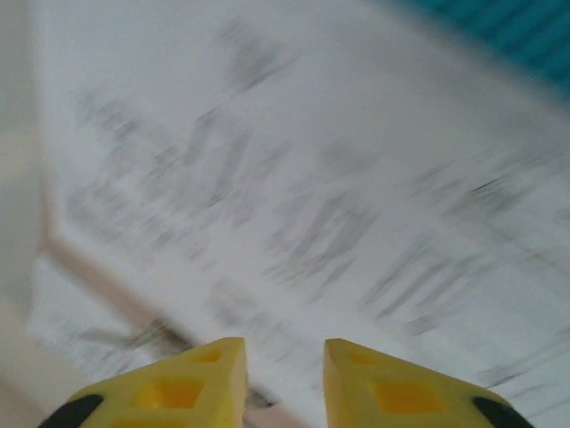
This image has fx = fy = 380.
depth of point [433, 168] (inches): 4.8
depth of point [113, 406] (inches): 2.3
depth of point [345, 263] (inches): 6.4
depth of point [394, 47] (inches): 4.3
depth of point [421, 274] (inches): 5.8
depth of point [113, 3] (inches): 5.7
